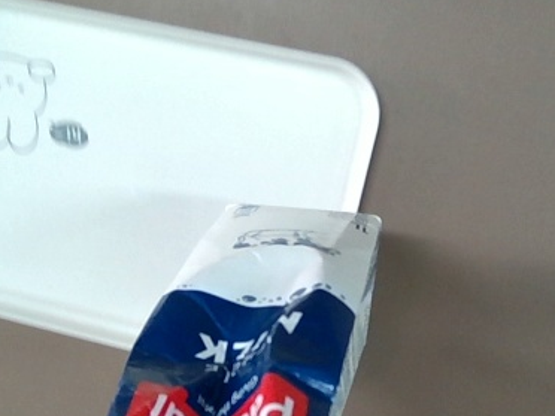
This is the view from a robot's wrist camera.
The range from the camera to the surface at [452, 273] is 38.1 centimetres.
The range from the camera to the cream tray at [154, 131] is 39.1 centimetres.
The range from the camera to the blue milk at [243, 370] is 14.4 centimetres.
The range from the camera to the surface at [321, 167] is 38.0 centimetres.
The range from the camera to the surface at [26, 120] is 40.2 centimetres.
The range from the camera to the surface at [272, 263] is 19.1 centimetres.
